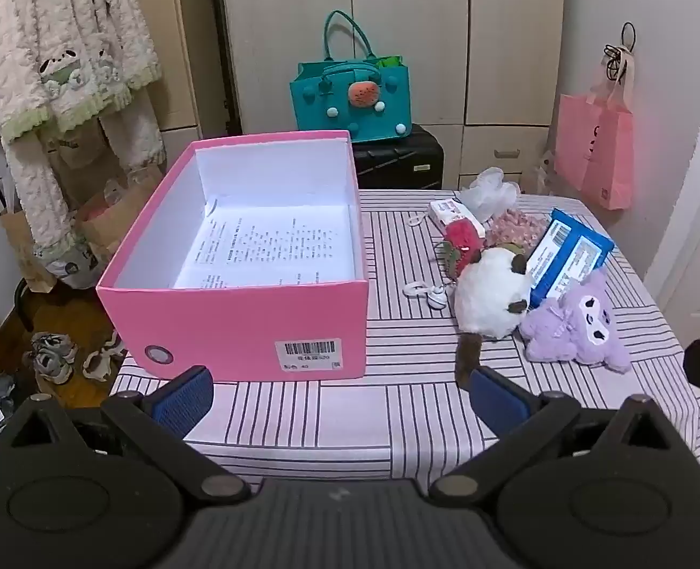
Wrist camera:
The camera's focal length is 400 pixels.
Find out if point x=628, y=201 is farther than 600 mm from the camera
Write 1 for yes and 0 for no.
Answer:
1
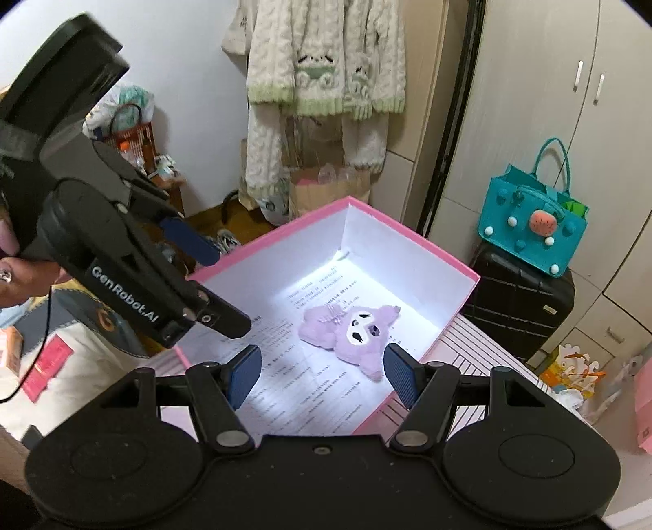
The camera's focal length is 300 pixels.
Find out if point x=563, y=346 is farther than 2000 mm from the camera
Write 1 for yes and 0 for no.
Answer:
0
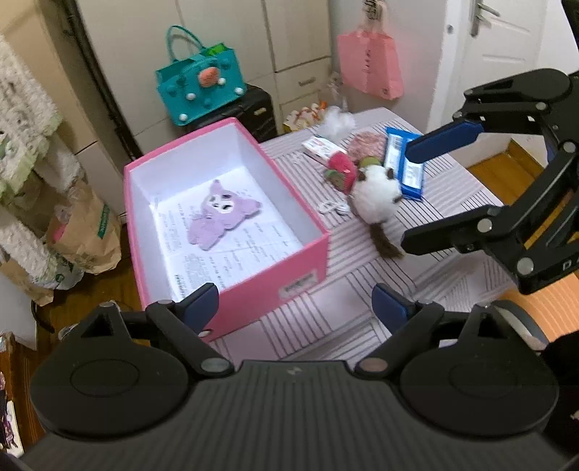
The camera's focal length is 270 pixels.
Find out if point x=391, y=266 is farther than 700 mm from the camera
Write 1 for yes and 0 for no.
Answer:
0
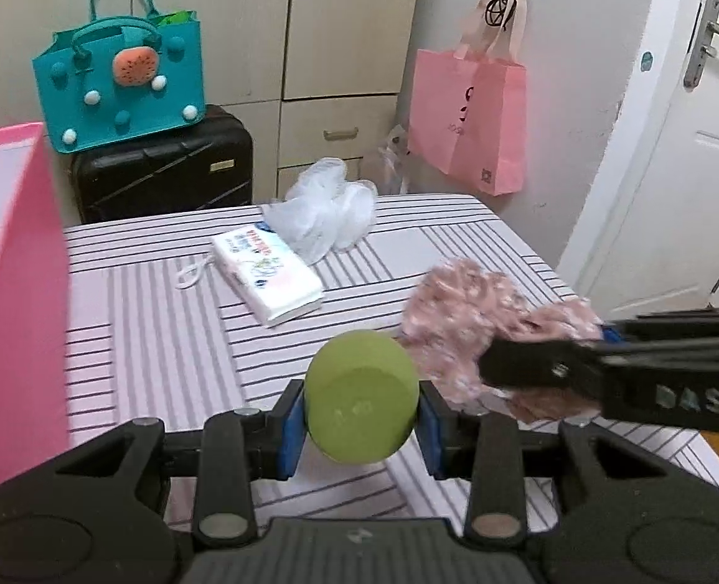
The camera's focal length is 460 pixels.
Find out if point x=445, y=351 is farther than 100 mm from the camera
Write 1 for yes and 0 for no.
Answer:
1
